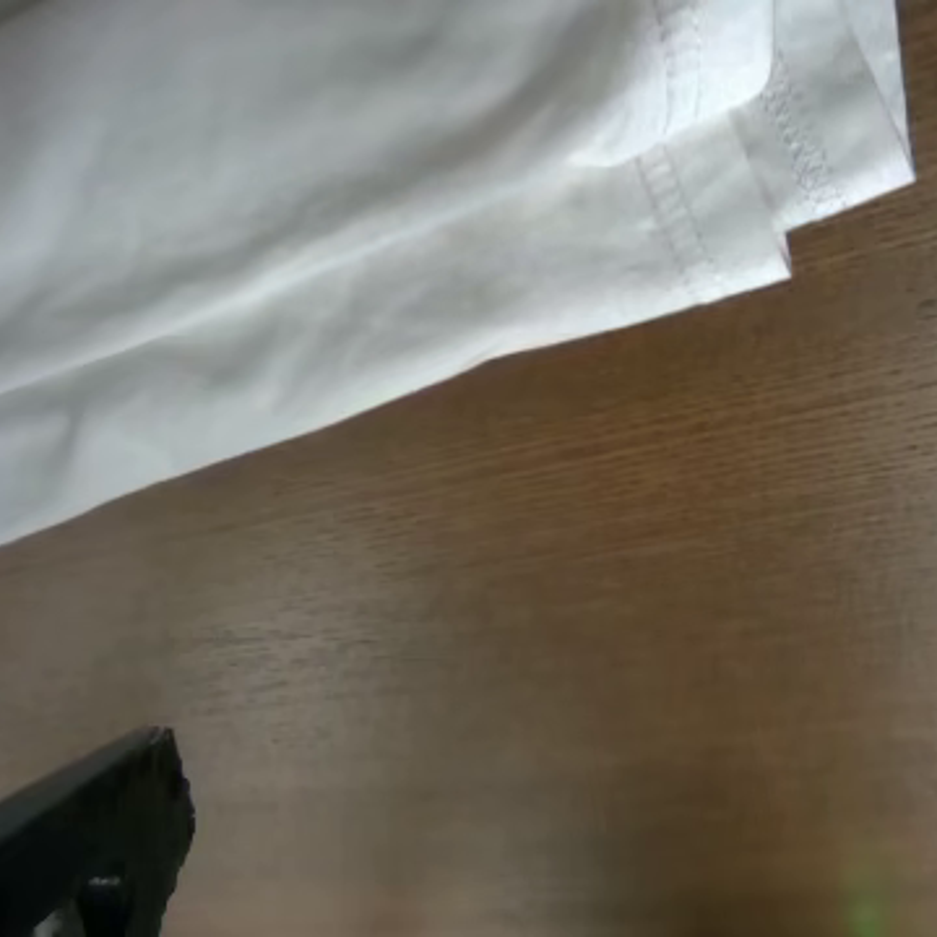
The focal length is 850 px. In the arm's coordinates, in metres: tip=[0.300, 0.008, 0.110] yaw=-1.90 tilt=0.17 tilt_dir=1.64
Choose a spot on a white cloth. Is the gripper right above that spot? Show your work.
White cloth: at (193, 219)
Going straight down, the gripper lands at: (657, 372)
Offset right in the image: about -0.111 m
Offset up in the image: about 0.033 m
Image right, in the arm's axes = (cos(yaw), sin(yaw)) = (cos(-1.90), sin(-1.90)) = (-0.323, -0.946)
Image up, in the arm's axes = (-sin(yaw), cos(yaw)) = (0.946, -0.323)
Move = offset right * image right + offset up * image up = -0.111 * (-0.323, -0.946) + 0.033 * (0.946, -0.323) = (0.067, 0.094) m
Goal = tip + move = (0.300, 0.008) + (0.067, 0.094) = (0.367, 0.102) m
Distance to move = sqrt(0.067^2 + 0.094^2) = 0.115 m
Lined up (within 0.02 m)? 0.115 >= 0.02, so no
